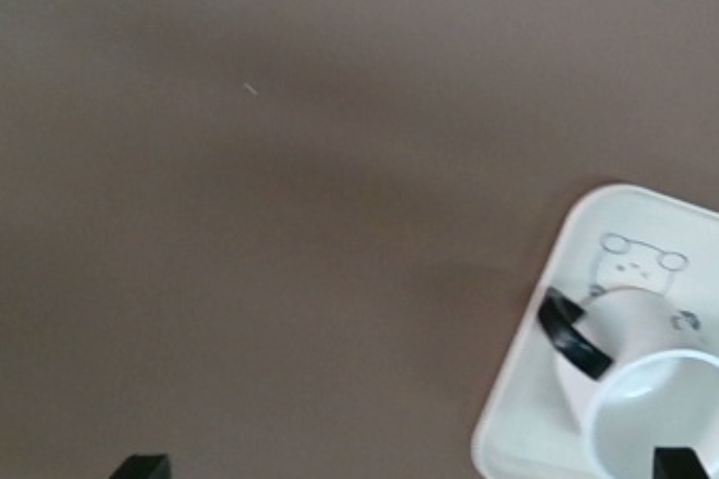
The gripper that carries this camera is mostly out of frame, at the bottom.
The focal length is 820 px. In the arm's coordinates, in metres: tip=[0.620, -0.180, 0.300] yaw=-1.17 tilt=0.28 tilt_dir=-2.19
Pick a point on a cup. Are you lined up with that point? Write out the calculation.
Cup: at (652, 408)
Going straight down, the gripper lands at: (366, 101)
Gap right in the picture ≈ 0.176 m
Gap up in the picture ≈ -0.219 m
Picture right, in the arm's axes = (cos(yaw), sin(yaw)) = (cos(-1.17), sin(-1.17)) = (0.390, -0.921)
Picture up, in the arm's axes = (-sin(yaw), cos(yaw)) = (0.921, 0.390)
Move = gap right × picture right + gap up × picture up = 0.176 × (0.390, -0.921) + (-0.219) × (0.921, 0.390) = (-0.133, -0.248) m
Goal = tip + move = (0.620, -0.180) + (-0.133, -0.248) = (0.487, -0.428) m
Distance to move = √((-0.133)² + (-0.248)²) = 0.281 m
Lined up (within 0.02 m)? 0.281 ≥ 0.02, so no
